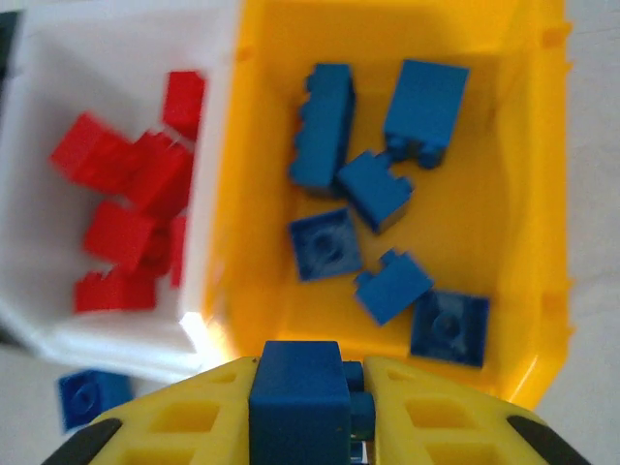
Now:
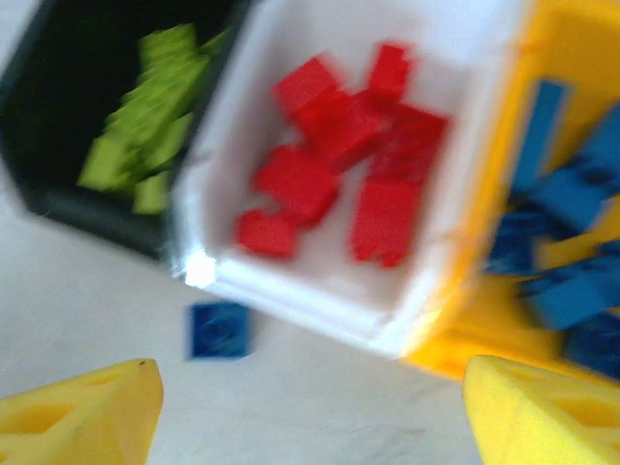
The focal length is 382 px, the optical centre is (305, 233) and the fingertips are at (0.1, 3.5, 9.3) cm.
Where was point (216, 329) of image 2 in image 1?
[87, 396]
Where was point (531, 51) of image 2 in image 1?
[246, 55]
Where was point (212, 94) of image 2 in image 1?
out of view
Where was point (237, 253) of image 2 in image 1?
[81, 321]
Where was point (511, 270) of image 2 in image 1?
[340, 270]
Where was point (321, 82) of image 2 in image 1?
[89, 139]
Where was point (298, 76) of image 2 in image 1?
[69, 138]
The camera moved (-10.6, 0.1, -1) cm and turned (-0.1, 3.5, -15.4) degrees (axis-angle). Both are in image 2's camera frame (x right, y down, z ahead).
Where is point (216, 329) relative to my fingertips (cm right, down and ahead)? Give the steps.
Same point in image 1: (87, 396)
Lens distortion: small
Without the rotation = (87, 396) rotated by (0.1, -3.5, 15.4) degrees = (18, 332)
Shift in x = 18 − 216 = -198 px
Pixels from centre = 18 − 305 = -287 px
Depth = (focal length × move right − pixels from centre × move ahead) / shift = (382 × (-10.6) − (-287) × (-1)) / (-198) = (-4049.2 − 287) / (-198) = -4336.2 / (-198) = 21.9 cm
Right of the camera = (x − centre x) × depth / focal length = (216 − 305) × 21.9 / 382 = -5.1 cm
Down from the camera = (y − centre y) × depth / focal length = (329 − 233) × 21.9 / 382 = 5.5 cm
Offset = (right, down, depth) − fingertips = (-5.1, 5.5, 21.9) − (0.1, 3.5, 9.3) = (-5.2, 2.0, 12.6) cm
Between the fingers? no
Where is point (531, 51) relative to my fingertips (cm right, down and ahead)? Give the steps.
Same point in image 1: (246, 55)
Lens distortion: small
Without the rotation = (246, 55) rotated by (0.1, -3.5, 15.4) degrees = (272, 40)
Shift in x = 272 − 531 = -259 px
Pixels from centre = 272 − 305 = -33 px
Depth = (focal length × move right − pixels from centre × move ahead) / shift = (382 × (-10.6) − (-33) × (-1)) / (-259) = (-4049.2 − 33) / (-259) = -4082.2 / (-259) = 15.8 cm
Right of the camera ≈ 9.5 cm
Down from the camera ≈ -7.6 cm
Offset = (right, down, depth) − fingertips = (9.5, -7.6, 15.8) − (0.1, 3.5, 9.3) = (9.4, -11.1, 6.5) cm
Between the fingers? no
